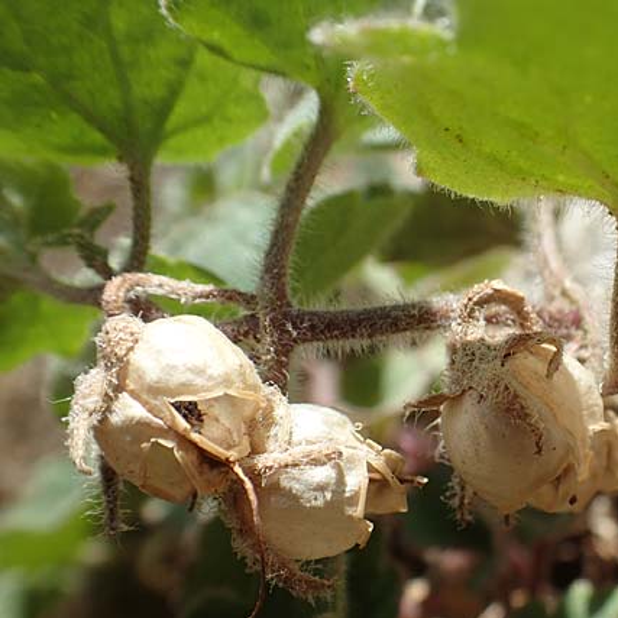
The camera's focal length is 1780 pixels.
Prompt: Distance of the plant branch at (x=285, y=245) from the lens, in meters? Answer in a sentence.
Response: The plant branch at (x=285, y=245) lies at roughly 0.064 meters from the camera.

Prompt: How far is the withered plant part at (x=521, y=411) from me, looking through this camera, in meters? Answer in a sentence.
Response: From the viewpoint of this photo, the withered plant part at (x=521, y=411) is 0.058 meters away.

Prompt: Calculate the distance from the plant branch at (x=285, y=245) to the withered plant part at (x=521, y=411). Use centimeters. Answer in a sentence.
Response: As the crow flies, the plant branch at (x=285, y=245) to the withered plant part at (x=521, y=411) is 1.2 centimeters.

